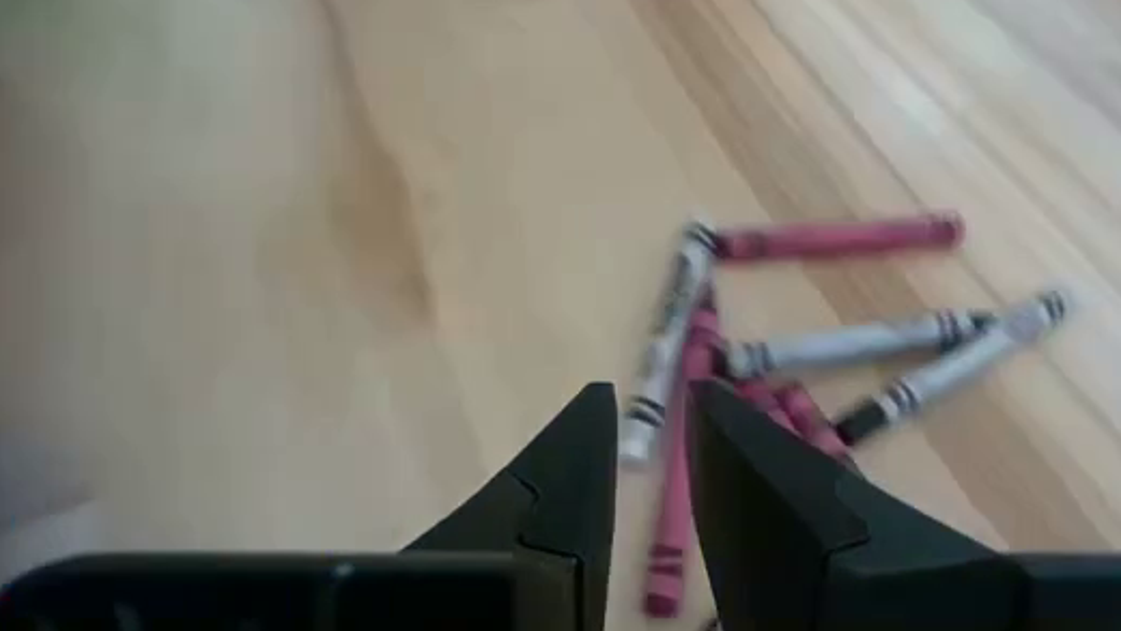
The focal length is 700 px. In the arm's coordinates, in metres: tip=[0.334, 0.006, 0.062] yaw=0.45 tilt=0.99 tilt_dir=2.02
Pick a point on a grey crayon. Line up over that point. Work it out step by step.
Grey crayon: at (1033, 317)
Where the gripper would land: (631, 541)
Offset right in the image: about 0.118 m
Offset up in the image: about 0.063 m
Image right, in the arm's axes = (cos(yaw), sin(yaw)) = (cos(0.45), sin(0.45)) = (0.900, 0.435)
Image up, in the arm's axes = (-sin(yaw), cos(yaw)) = (-0.435, 0.900)
Move = offset right * image right + offset up * image up = 0.118 * (0.900, 0.435) + 0.063 * (-0.435, 0.900) = (0.079, 0.108) m
Goal = tip + move = (0.334, 0.006) + (0.079, 0.108) = (0.413, 0.114) m
Distance to move = sqrt(0.079^2 + 0.108^2) = 0.134 m
Lined up to begin with (within 0.02 m)? 0.134 >= 0.02, so no
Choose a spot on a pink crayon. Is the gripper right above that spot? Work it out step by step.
Pink crayon: at (807, 240)
Where the gripper would land: (631, 541)
Offset right in the image: about 0.056 m
Offset up in the image: about 0.089 m
Image right, in the arm's axes = (cos(yaw), sin(yaw)) = (cos(0.45), sin(0.45)) = (0.900, 0.435)
Image up, in the arm's axes = (-sin(yaw), cos(yaw)) = (-0.435, 0.900)
Move = offset right * image right + offset up * image up = 0.056 * (0.900, 0.435) + 0.089 * (-0.435, 0.900) = (0.012, 0.104) m
Goal = tip + move = (0.334, 0.006) + (0.012, 0.104) = (0.346, 0.110) m
Distance to move = sqrt(0.012^2 + 0.104^2) = 0.105 m
Lined up (within 0.02 m)? 0.105 >= 0.02, so no
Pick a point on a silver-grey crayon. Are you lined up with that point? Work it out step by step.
Silver-grey crayon: at (818, 349)
Where the gripper would land: (631, 541)
Offset right in the image: about 0.050 m
Offset up in the image: about 0.047 m
Image right, in the arm's axes = (cos(yaw), sin(yaw)) = (cos(0.45), sin(0.45)) = (0.900, 0.435)
Image up, in the arm's axes = (-sin(yaw), cos(yaw)) = (-0.435, 0.900)
Move = offset right * image right + offset up * image up = 0.050 * (0.900, 0.435) + 0.047 * (-0.435, 0.900) = (0.025, 0.064) m
Goal = tip + move = (0.334, 0.006) + (0.025, 0.064) = (0.359, 0.070) m
Distance to move = sqrt(0.025^2 + 0.064^2) = 0.069 m
Lined up (within 0.02 m)? 0.069 >= 0.02, so no
